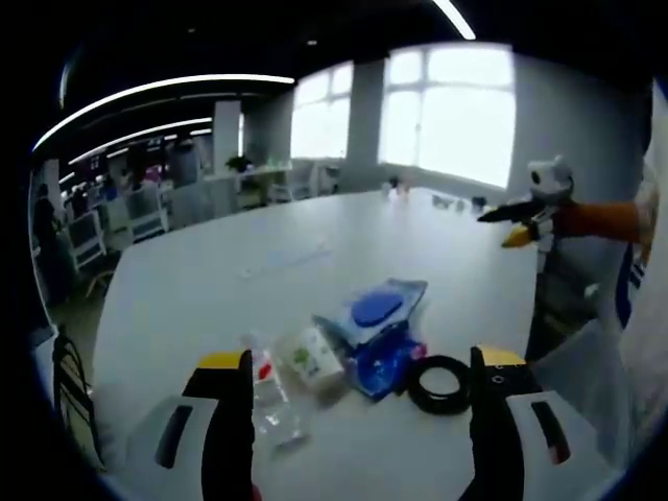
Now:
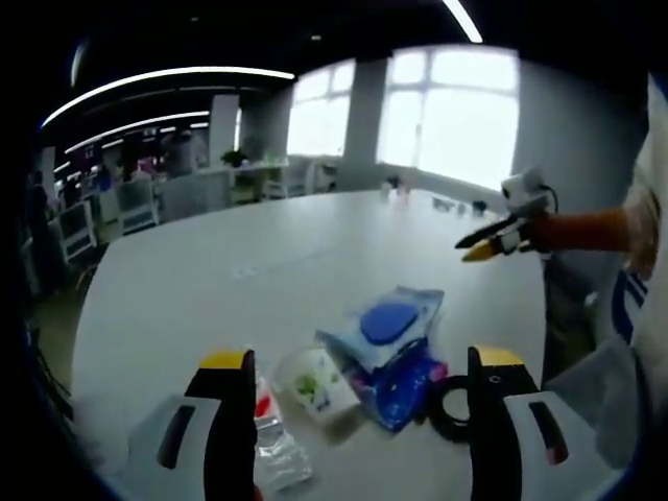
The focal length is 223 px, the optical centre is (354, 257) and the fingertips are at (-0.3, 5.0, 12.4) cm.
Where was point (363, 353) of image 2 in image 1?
[350, 333]
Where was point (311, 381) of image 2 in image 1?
[304, 352]
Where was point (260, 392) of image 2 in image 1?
[262, 362]
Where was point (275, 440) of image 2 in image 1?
[274, 405]
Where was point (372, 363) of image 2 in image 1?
[356, 340]
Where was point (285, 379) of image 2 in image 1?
[284, 353]
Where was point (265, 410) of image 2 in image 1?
[266, 374]
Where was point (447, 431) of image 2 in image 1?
[424, 403]
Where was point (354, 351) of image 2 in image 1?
[343, 331]
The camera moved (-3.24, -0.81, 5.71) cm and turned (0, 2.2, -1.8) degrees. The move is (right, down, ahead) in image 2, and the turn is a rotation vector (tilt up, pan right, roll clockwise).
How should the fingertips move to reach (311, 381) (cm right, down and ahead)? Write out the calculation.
Same point in image 1: (304, 352)
Lens distortion: too large to triangulate
Estimated depth ~ 19.5 cm
Right of the camera ~ -4.3 cm
Down from the camera ~ 12.4 cm
Offset = (right, down, depth) - fingertips = (-4.3, 12.4, 19.5) - (-0.3, 5.0, 12.4) = (-4.0, 7.4, 7.1) cm
Between the fingers? no
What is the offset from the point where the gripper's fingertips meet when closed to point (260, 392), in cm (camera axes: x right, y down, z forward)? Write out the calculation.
Same point in image 1: (262, 362)
Lens distortion: too large to triangulate
Estimated depth ~ 17.4 cm
Right of the camera ~ -9.3 cm
Down from the camera ~ 13.3 cm
Offset = (right, down, depth) - fingertips = (-9.3, 13.3, 17.4) - (-0.3, 5.0, 12.4) = (-9.0, 8.3, 5.0) cm
Between the fingers? no
